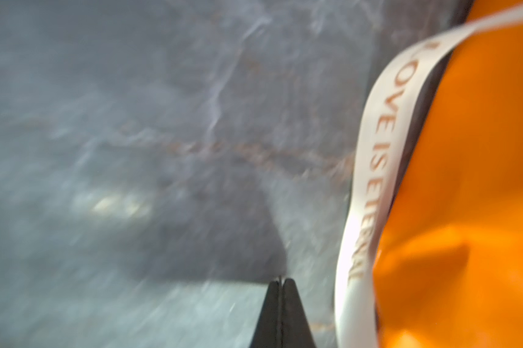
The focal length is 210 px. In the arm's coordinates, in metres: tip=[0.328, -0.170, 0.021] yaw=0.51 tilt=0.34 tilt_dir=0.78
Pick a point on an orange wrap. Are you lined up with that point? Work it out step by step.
Orange wrap: at (470, 268)
Where the gripper would land: (269, 280)
Error right in the picture ≈ 0.060 m
Error up in the picture ≈ 0.027 m
Picture right, in the arm's axes = (cos(yaw), sin(yaw)) = (cos(0.51), sin(0.51)) = (0.873, 0.488)
Picture up, in the arm's axes = (-sin(yaw), cos(yaw)) = (-0.488, 0.873)
Move = error right × picture right + error up × picture up = 0.060 × (0.873, 0.488) + 0.027 × (-0.488, 0.873) = (0.039, 0.053) m
Target = tip + move = (0.328, -0.170) + (0.039, 0.053) = (0.367, -0.117) m
Distance to move = √(0.039² + 0.053²) = 0.066 m
Lined up (within 0.02 m)? 0.066 ≥ 0.02, so no
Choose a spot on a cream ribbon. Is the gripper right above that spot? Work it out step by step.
Cream ribbon: at (394, 92)
Where the gripper would land: (269, 280)
Error right in the picture ≈ 0.050 m
Error up in the picture ≈ 0.081 m
Picture right, in the arm's axes = (cos(yaw), sin(yaw)) = (cos(0.51), sin(0.51)) = (0.873, 0.488)
Picture up, in the arm's axes = (-sin(yaw), cos(yaw)) = (-0.488, 0.873)
Move = error right × picture right + error up × picture up = 0.050 × (0.873, 0.488) + 0.081 × (-0.488, 0.873) = (0.004, 0.095) m
Target = tip + move = (0.328, -0.170) + (0.004, 0.095) = (0.332, -0.075) m
Distance to move = √(0.004² + 0.095²) = 0.095 m
Lined up (within 0.02 m)? 0.095 ≥ 0.02, so no
